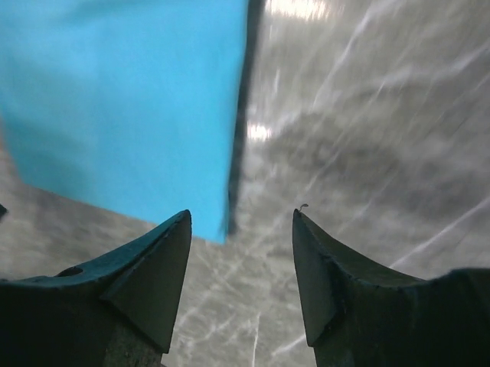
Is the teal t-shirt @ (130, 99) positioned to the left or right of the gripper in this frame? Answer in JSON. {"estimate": "left"}
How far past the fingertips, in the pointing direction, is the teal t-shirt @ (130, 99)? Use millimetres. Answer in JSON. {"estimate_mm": 86}
